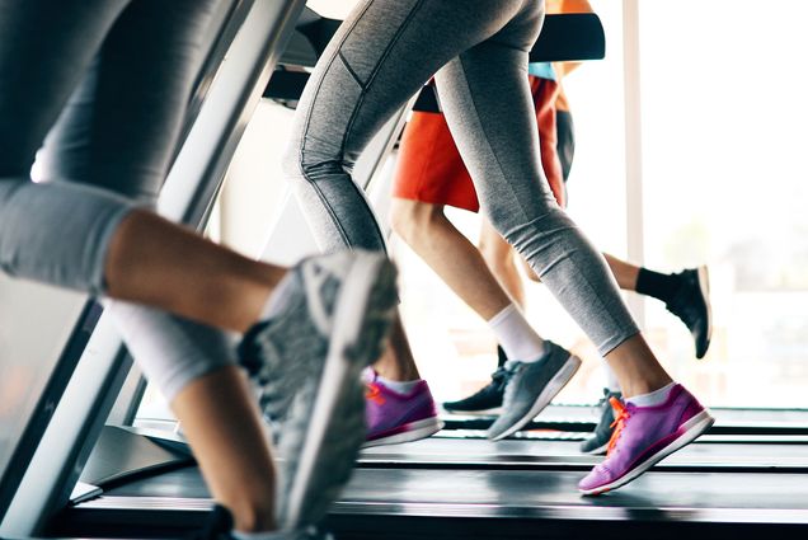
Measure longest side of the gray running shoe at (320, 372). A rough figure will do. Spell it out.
Twenty-nine centimetres
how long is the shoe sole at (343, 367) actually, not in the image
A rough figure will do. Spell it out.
Twenty-nine centimetres
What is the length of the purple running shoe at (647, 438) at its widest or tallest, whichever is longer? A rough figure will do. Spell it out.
Twenty-two centimetres
